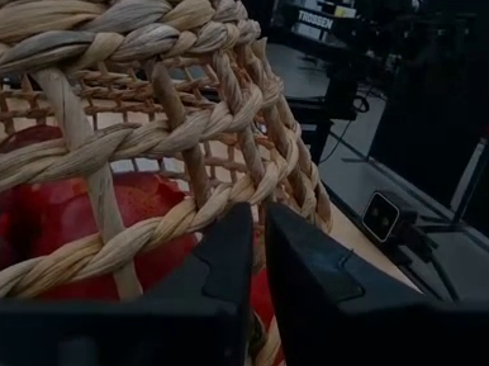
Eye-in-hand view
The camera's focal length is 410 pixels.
gripper-frame vertical shift to the basket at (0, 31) (cm): 5 up
the basket left-right offset from the gripper axis (cm): 6 to the left
